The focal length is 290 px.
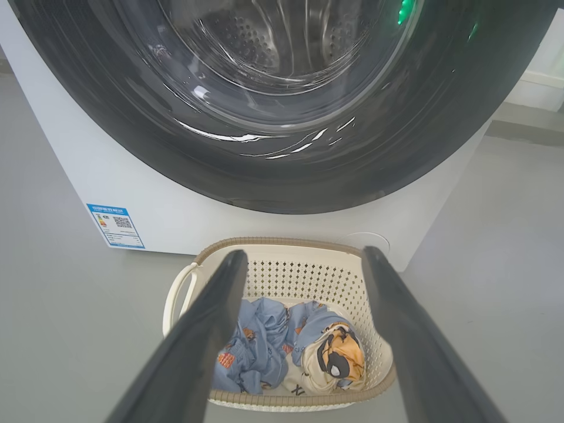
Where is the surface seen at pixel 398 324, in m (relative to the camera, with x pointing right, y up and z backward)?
(0.031, -0.031, -0.077)

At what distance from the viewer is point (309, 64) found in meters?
0.35

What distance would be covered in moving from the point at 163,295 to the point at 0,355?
0.756ft

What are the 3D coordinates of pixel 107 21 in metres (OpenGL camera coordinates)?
(-0.174, 0.190, -0.297)

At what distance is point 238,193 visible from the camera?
15.84 inches

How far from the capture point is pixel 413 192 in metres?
0.42

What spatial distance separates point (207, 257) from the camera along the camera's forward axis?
445 millimetres

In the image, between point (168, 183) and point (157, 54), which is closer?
point (157, 54)

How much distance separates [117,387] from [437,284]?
1.853 ft

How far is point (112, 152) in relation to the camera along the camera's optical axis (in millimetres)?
415

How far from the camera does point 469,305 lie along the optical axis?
0.53 m

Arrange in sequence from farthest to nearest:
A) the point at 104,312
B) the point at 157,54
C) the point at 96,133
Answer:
the point at 104,312
the point at 96,133
the point at 157,54

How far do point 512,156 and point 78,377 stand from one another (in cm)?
131.2

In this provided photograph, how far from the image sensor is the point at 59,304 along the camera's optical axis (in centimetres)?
50.9

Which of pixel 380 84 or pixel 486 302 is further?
pixel 486 302

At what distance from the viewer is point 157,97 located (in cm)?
34.1

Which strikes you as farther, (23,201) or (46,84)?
(23,201)

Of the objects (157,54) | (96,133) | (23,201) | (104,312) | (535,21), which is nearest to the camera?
(535,21)

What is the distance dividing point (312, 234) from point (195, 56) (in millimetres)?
309

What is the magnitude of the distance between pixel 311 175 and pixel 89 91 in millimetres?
260

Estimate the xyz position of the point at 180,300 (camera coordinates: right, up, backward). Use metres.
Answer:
(-0.155, -0.138, -0.474)

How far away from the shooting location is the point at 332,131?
1.105 feet
